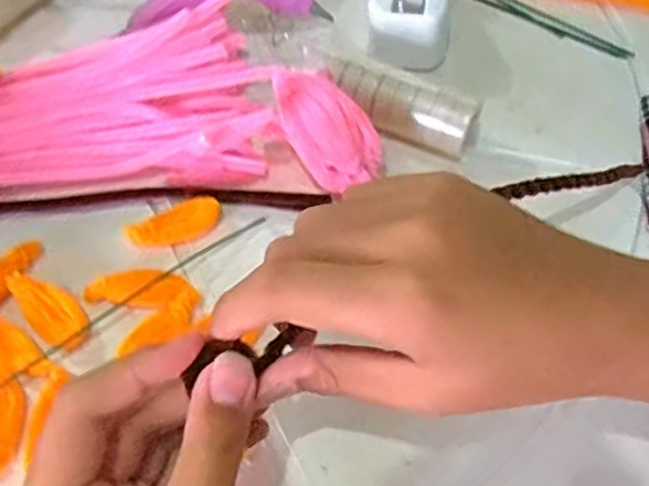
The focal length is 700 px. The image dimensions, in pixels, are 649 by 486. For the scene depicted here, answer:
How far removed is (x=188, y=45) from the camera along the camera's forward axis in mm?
437

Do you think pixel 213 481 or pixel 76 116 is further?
pixel 76 116

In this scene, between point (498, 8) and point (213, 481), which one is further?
point (498, 8)

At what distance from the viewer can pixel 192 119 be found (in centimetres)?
42.9

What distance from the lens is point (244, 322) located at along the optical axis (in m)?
0.239

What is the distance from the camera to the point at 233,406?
0.801 ft

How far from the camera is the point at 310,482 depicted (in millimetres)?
323

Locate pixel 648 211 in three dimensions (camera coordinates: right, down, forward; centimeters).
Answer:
(18.4, -1.8, 39.3)

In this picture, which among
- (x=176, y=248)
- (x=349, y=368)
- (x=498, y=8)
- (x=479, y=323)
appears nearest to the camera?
(x=479, y=323)

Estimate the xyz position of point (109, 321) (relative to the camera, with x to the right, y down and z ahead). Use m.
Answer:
(-0.116, 0.042, 0.379)

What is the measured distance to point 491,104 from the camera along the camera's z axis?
46.4 cm

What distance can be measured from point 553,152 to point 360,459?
23.0 centimetres

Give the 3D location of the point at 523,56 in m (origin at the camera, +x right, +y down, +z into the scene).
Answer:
(0.139, -0.130, 0.486)

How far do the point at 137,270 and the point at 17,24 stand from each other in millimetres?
253

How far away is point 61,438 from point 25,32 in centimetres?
38.9

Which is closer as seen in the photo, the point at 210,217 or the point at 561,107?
the point at 210,217

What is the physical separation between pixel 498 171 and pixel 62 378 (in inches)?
10.81

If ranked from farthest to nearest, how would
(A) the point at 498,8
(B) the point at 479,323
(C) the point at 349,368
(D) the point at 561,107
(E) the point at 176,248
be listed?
(A) the point at 498,8 → (D) the point at 561,107 → (E) the point at 176,248 → (C) the point at 349,368 → (B) the point at 479,323

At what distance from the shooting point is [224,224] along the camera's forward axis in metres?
0.412

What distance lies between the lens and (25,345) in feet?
1.183

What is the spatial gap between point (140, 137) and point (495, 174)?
0.218 meters

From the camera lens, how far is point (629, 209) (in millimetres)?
403

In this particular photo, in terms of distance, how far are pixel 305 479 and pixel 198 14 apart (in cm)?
27.0
